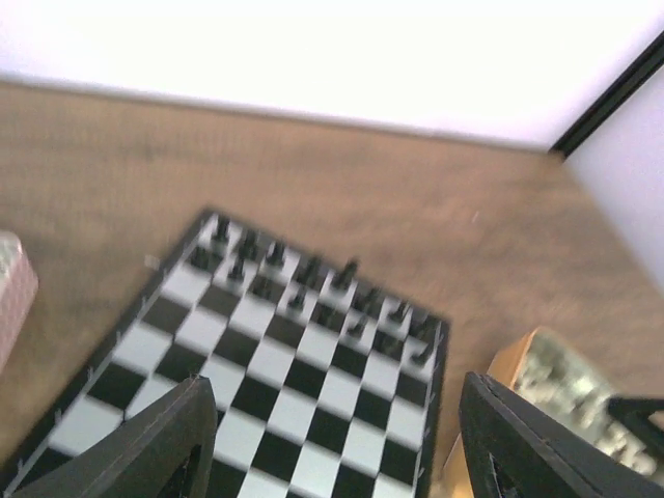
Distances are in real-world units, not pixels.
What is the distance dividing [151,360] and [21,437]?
89 millimetres

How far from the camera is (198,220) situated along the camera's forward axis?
0.398m

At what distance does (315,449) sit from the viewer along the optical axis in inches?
12.14

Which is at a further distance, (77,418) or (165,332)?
(165,332)

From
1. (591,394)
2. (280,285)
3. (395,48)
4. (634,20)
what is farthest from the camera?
(634,20)

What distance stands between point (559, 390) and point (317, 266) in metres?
0.291

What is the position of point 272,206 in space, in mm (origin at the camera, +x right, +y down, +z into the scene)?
(-72, -52, 461)

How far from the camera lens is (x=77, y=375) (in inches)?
11.23

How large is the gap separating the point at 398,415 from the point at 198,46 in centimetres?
47.2

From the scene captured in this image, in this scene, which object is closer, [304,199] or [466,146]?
[304,199]

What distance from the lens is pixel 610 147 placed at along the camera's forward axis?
2.474 ft

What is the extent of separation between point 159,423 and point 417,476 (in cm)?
31.0

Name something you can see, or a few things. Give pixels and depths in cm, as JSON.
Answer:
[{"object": "board", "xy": [280, 364], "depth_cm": 33.9}]

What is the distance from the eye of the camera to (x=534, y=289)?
530 millimetres

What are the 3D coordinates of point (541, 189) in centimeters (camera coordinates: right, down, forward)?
(34.9, -10.8, 68.8)

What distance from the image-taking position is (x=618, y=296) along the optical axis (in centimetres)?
58.3

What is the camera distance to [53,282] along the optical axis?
1.087 feet

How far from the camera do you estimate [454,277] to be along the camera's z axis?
0.493 m
